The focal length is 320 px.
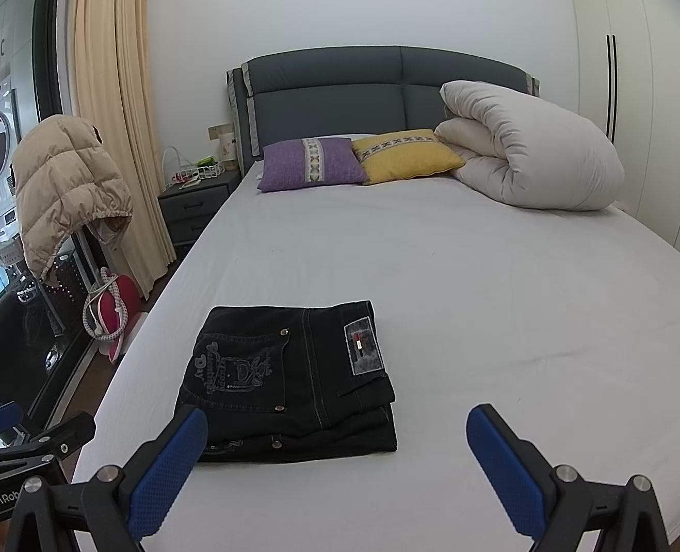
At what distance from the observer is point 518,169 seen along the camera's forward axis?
2.663 ft

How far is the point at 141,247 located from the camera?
1.47 metres

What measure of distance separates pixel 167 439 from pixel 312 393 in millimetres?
274

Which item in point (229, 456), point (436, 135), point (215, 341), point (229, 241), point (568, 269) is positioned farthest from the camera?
point (436, 135)

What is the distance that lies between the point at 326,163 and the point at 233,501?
1.14m

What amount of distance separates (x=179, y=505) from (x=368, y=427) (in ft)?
0.73

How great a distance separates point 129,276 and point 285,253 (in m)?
1.16

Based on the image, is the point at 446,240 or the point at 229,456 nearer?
the point at 229,456

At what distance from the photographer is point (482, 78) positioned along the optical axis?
1.61m

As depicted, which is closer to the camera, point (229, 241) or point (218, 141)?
point (229, 241)

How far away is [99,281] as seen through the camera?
3.654 ft

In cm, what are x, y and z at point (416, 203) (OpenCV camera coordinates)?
(23.3, -22.7, 94.3)

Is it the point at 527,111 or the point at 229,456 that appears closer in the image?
the point at 229,456

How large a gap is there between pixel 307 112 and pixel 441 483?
188.8 centimetres

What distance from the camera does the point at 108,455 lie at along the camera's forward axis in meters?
0.27

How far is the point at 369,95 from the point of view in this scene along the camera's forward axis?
1.68 meters

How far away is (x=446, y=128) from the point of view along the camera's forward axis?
4.082ft

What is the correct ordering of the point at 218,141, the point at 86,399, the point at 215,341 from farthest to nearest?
the point at 218,141 > the point at 86,399 > the point at 215,341

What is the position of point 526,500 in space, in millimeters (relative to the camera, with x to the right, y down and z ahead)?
(50, 56, 56)

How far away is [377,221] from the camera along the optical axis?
82.2 centimetres

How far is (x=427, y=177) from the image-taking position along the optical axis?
47.95 inches

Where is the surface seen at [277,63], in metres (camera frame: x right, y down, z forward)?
(-0.355, -1.278, 1.543)

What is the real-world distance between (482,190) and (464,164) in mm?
183
